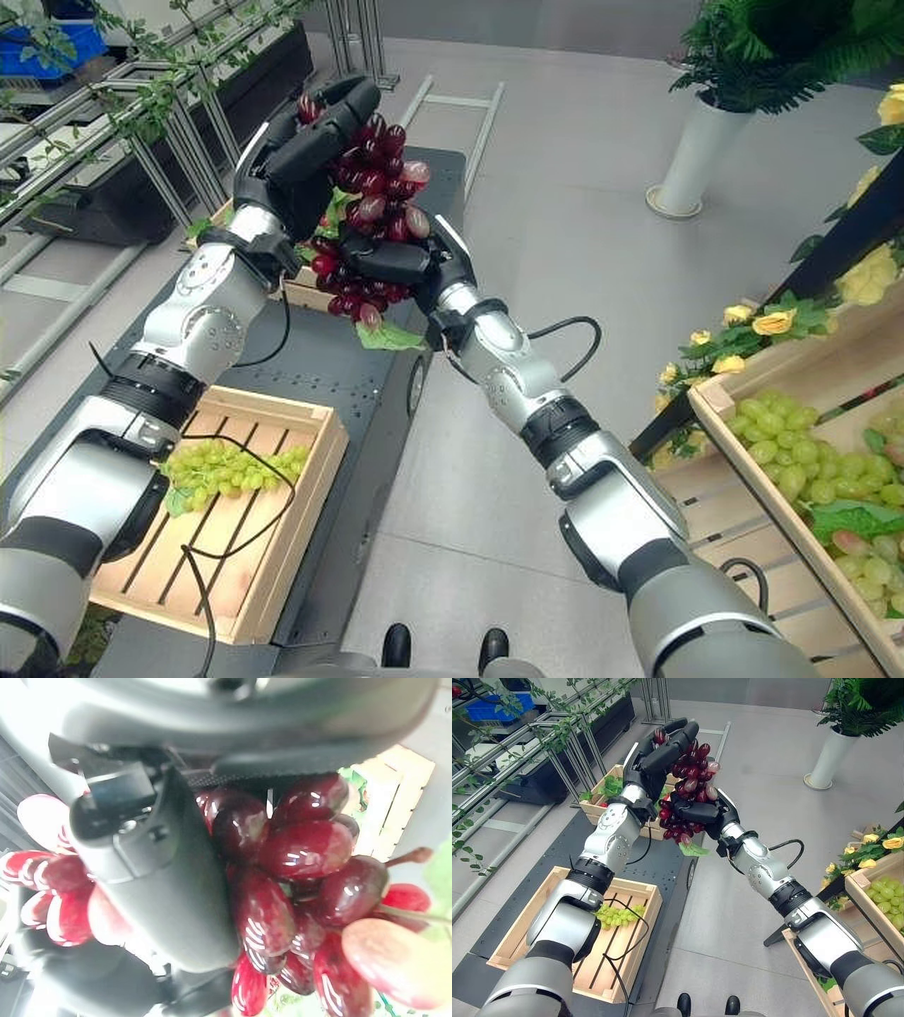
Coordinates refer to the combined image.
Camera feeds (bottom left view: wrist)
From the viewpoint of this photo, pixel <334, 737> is 4.8 centimeters away.
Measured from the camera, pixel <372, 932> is 7.4 centimeters away.
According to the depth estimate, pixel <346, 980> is 7.7 centimeters from the camera.
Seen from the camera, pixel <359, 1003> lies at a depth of 7.7 centimeters.
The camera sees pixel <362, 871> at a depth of 7.9 centimeters.
